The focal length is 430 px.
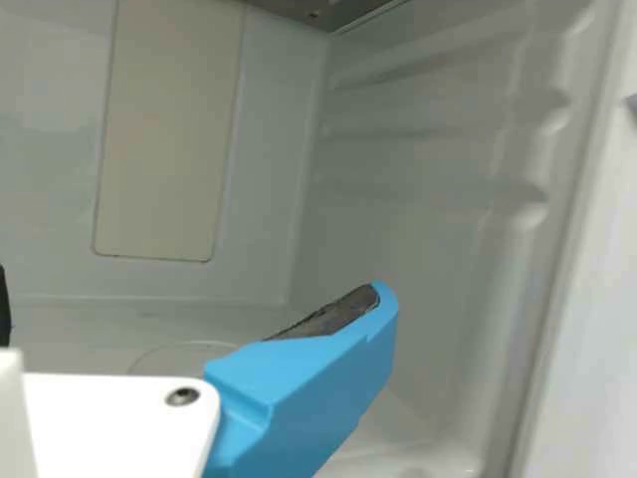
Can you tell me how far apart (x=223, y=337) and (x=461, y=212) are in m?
0.217

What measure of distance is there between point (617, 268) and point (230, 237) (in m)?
0.333

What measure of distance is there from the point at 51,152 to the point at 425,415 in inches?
13.53

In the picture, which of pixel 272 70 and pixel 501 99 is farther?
pixel 272 70

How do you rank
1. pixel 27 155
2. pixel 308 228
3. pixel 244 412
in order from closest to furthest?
pixel 244 412, pixel 27 155, pixel 308 228

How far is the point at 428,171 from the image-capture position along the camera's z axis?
0.283m

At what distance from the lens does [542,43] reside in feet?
0.705

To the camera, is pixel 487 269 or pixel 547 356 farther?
pixel 487 269

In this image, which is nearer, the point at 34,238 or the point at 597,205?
the point at 597,205

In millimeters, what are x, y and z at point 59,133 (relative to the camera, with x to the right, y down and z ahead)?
(-212, -85, 354)

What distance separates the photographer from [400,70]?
32.0 centimetres

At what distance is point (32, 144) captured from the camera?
34.8cm

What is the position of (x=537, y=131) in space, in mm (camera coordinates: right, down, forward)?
(105, -52, 213)

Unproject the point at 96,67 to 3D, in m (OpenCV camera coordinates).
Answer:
(-0.184, -0.140, 0.357)

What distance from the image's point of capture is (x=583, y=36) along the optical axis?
197mm

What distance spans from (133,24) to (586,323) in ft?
1.261

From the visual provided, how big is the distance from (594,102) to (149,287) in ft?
1.199

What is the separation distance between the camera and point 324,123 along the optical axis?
0.422 meters

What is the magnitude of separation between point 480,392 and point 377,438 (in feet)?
0.203

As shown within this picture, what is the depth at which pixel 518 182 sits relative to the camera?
221mm

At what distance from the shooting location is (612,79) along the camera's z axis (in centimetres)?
18.2

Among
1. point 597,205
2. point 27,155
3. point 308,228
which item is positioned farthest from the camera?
point 308,228

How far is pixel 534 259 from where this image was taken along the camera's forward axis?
211 mm
